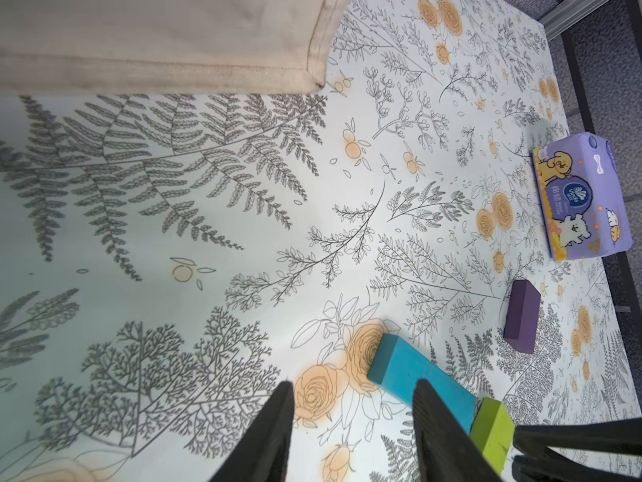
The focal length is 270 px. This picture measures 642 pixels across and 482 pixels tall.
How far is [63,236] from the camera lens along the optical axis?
0.115 m

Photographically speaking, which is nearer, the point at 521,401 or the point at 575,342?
the point at 521,401

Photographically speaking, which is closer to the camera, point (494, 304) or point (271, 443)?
point (271, 443)

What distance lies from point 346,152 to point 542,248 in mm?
285

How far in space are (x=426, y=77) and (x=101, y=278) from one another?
0.270 meters

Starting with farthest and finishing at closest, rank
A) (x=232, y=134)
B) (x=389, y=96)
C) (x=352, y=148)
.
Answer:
1. (x=389, y=96)
2. (x=352, y=148)
3. (x=232, y=134)

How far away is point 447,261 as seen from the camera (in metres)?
0.217

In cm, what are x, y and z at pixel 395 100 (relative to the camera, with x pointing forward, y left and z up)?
(21.4, -6.1, 10.7)

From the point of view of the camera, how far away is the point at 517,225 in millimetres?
280

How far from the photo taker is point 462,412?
0.590 feet

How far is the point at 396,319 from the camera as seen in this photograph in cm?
18.3

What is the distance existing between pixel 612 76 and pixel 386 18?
1.581 feet

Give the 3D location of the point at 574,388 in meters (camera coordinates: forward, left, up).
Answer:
(0.290, -0.300, -0.164)

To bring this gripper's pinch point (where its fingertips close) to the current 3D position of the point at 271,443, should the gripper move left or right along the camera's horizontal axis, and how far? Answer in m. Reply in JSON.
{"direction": "left", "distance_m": 0.023}

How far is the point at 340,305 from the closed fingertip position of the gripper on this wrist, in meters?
0.072

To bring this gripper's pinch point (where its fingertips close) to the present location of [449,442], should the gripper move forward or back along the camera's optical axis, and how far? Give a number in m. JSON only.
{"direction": "back", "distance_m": 0.031}

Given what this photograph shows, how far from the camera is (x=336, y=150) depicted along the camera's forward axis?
0.590 feet

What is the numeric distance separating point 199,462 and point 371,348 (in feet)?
0.329

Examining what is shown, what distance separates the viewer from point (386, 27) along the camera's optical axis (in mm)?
222

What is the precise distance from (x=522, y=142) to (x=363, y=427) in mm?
354

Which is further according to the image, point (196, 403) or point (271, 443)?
point (196, 403)

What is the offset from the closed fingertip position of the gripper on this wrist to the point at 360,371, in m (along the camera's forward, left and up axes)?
(0.069, -0.014, -0.025)

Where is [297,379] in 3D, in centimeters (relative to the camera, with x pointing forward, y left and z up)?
(14.7, 1.2, -6.9)

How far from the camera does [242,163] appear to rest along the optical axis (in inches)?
5.92

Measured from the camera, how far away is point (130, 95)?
131mm

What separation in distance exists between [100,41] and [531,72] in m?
0.487

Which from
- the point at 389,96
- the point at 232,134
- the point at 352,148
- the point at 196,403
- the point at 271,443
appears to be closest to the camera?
the point at 271,443
